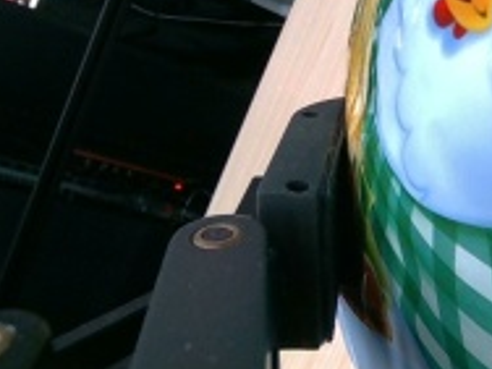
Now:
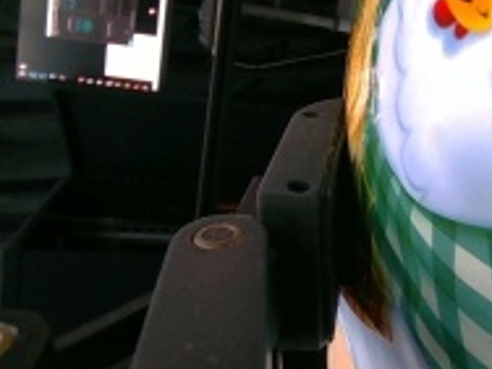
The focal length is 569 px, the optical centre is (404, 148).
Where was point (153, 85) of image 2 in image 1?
[31, 1]
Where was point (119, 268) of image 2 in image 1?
out of view
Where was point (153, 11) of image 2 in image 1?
out of view
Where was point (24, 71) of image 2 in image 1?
out of view
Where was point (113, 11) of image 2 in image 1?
out of view
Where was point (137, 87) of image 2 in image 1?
out of view
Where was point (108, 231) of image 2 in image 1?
out of view
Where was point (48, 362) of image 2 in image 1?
on the gripper
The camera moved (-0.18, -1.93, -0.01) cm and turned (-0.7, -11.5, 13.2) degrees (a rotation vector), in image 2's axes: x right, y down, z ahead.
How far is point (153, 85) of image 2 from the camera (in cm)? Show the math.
Same point in image 1: (31, 1)
Lens distortion: small
Corrected for the turn = (31, 1) rotated by (0.7, 11.5, -13.2) degrees = (155, 77)
Shift in y = 77 - 85 = -8 px, too small to triangulate
Depth by eye ≈ 147.2 cm
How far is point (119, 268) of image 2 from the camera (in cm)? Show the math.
Same point in image 1: out of view, so can't triangulate
Depth by eye ≈ 145.9 cm
